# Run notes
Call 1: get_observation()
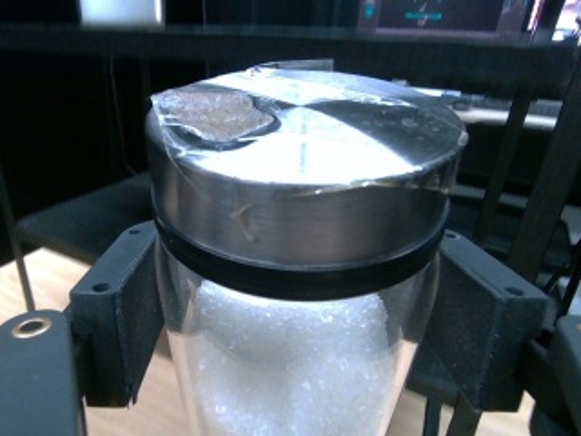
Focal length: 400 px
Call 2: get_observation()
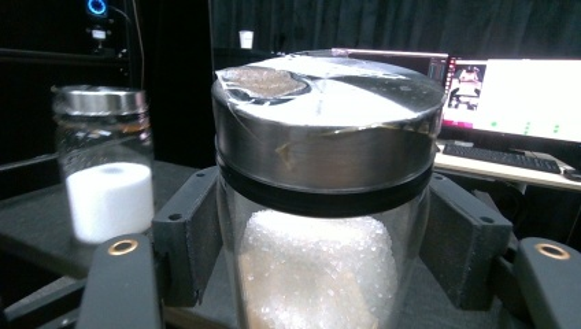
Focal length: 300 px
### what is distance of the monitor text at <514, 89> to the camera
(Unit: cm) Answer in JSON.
{"answer_cm": 155.1}

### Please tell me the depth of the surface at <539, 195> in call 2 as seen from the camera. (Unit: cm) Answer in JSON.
{"answer_cm": 154.1}

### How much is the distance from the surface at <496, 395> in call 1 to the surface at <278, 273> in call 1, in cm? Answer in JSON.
{"answer_cm": 5.0}

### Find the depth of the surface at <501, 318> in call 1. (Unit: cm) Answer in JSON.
{"answer_cm": 7.1}

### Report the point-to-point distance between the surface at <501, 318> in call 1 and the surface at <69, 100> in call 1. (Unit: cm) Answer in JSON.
{"answer_cm": 148.4}

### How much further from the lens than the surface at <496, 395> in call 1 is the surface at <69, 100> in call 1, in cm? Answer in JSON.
{"answer_cm": 118.8}

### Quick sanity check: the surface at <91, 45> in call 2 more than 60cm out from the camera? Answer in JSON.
{"answer": true}

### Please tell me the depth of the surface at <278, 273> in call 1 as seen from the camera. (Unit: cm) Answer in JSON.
{"answer_cm": 5.7}

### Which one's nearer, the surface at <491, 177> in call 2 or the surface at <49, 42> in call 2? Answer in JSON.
{"answer": "surface at <49, 42> in call 2"}

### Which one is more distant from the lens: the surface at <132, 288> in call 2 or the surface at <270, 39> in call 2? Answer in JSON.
{"answer": "surface at <270, 39> in call 2"}

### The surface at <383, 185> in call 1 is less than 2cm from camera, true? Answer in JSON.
{"answer": false}

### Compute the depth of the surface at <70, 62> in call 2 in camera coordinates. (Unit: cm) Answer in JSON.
{"answer_cm": 114.8}

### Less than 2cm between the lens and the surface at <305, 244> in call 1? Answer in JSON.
{"answer": false}

